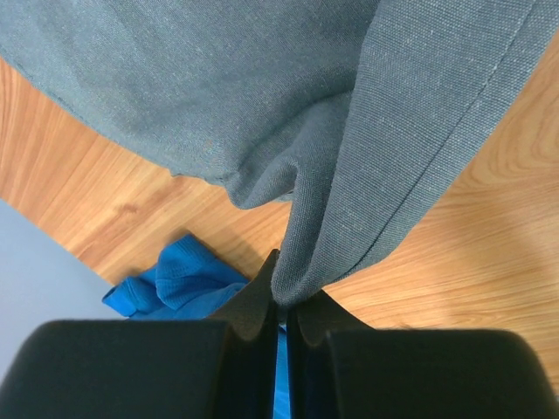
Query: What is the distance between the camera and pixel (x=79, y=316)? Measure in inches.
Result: approximately 13.1 in
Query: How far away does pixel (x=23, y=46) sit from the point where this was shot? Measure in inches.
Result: approximately 6.2 in
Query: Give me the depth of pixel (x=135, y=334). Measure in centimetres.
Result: approximately 3.2 cm
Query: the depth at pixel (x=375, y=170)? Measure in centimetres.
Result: approximately 8.9 cm
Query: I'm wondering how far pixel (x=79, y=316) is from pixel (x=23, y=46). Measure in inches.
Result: approximately 10.4 in
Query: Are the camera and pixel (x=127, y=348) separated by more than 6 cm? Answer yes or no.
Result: no
